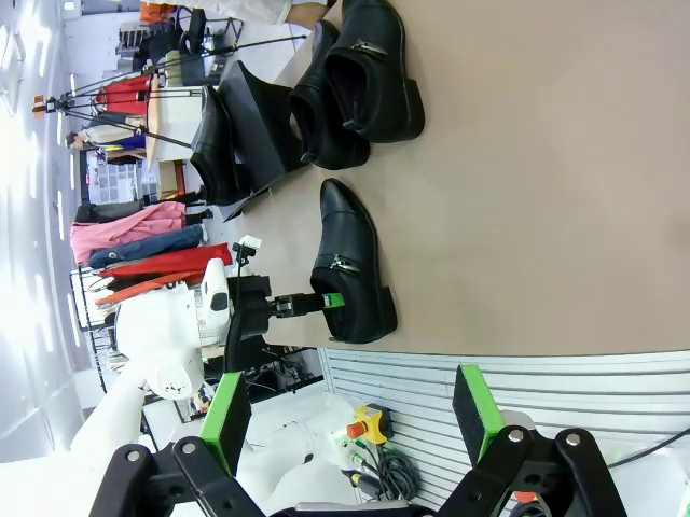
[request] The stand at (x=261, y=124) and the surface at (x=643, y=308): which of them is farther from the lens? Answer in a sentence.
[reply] Measured from the camera, the farther of the stand at (x=261, y=124) and the surface at (x=643, y=308) is the stand at (x=261, y=124).
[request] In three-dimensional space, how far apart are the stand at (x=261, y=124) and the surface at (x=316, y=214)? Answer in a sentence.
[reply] As the crow flies, the stand at (x=261, y=124) to the surface at (x=316, y=214) is 0.20 m.
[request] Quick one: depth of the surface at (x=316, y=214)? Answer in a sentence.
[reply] Seen from the camera, the surface at (x=316, y=214) lies at a depth of 0.75 m.
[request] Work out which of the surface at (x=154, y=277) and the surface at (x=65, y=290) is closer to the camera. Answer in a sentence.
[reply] Looking at the surface at (x=154, y=277) and the surface at (x=65, y=290), the camera sits closer to the surface at (x=154, y=277).
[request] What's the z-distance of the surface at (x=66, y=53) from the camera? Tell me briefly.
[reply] The depth at the surface at (x=66, y=53) is 4.12 m.
